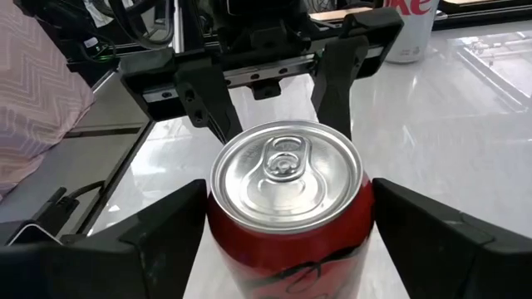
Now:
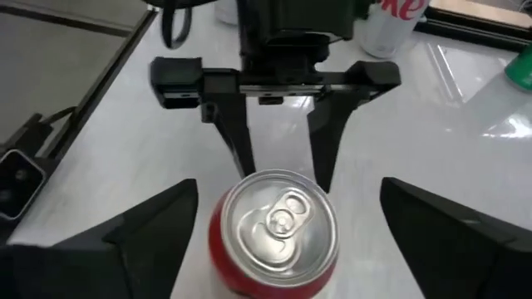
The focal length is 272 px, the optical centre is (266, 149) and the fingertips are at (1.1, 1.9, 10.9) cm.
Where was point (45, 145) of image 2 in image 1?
[72, 221]
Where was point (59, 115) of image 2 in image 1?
[86, 189]
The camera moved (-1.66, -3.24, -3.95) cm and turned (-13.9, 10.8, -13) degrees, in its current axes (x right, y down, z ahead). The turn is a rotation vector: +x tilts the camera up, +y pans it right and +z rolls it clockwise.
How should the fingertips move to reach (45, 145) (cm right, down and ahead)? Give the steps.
Same point in image 1: (72, 221)
Lens distortion: small
Corrected for the turn = (72, 221) rotated by (13.9, -10.8, 13) degrees = (-20, 102)
Shift in x = -20 − 45 = -65 px
Pixels from centre = -20 − 266 = -286 px
Depth = (focal length × move right − pixels from centre × move ahead) ÷ shift = (272 × (-1.66) − (-286) × (-3.95)) ÷ (-65) = (-451.52 − 1129.7) ÷ (-65) = -1581.22 ÷ (-65) = 24.3 cm
Right of the camera ≈ -20.0 cm
Down from the camera ≈ -0.3 cm
From the fingertips = (right, down, depth) − fingertips = (-20.0, -0.3, 24.3) − (1.1, 1.9, 10.9) = (-21.1, -2.2, 13.4) cm
Between the fingers? no
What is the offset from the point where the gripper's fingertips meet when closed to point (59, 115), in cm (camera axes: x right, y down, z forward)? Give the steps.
Same point in image 1: (86, 189)
Lens distortion: small
Corrected for the turn = (86, 189) rotated by (13.9, -10.8, 13) degrees = (0, 68)
Shift in x = 0 − 59 = -59 px
Pixels from centre = 0 − 266 = -266 px
Depth = (focal length × move right − pixels from centre × move ahead) ÷ shift = (272 × (-1.66) − (-266) × (-3.95)) ÷ (-59) = (-451.52 − 1050.7) ÷ (-59) = -1502.22 ÷ (-59) = 25.5 cm
Right of the camera ≈ -19.6 cm
Down from the camera ≈ -3.2 cm
From the fingertips = (right, down, depth) − fingertips = (-19.6, -3.2, 25.5) − (1.1, 1.9, 10.9) = (-20.7, -5.1, 14.6) cm
Between the fingers? no
